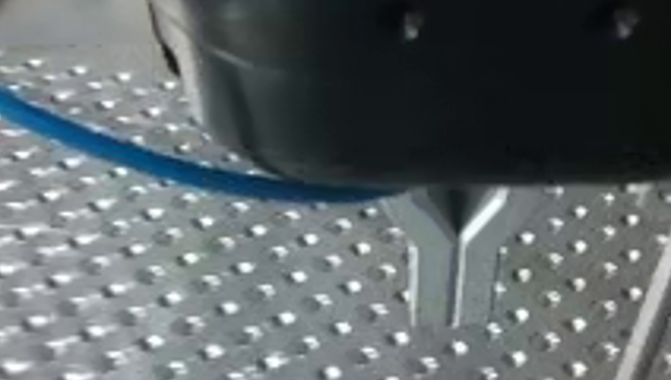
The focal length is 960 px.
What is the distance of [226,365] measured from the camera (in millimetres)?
306

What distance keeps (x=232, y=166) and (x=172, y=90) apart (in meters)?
0.059

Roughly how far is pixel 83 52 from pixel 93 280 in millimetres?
146

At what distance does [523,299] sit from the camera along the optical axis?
0.328 metres

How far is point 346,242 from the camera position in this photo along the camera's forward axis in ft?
1.142

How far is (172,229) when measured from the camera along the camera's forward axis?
0.352 meters

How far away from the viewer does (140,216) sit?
0.358 m

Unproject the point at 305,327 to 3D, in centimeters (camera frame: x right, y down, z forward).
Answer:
(-1.0, 4.6, 31.8)

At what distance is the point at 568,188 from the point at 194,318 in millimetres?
153

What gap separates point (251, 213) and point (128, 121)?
80mm

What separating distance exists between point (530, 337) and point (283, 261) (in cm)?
9.0

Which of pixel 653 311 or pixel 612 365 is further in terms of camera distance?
pixel 612 365

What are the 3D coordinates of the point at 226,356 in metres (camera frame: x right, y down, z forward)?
(-0.035, 0.054, 0.309)

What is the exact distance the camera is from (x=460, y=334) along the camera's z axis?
31.7 centimetres

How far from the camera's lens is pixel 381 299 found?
328 mm

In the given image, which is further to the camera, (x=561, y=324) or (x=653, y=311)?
(x=561, y=324)

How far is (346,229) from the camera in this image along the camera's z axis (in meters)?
0.355

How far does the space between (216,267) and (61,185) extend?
7.5 cm

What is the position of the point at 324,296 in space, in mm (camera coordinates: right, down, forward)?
(-4, 36, 329)

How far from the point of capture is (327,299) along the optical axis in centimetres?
32.8
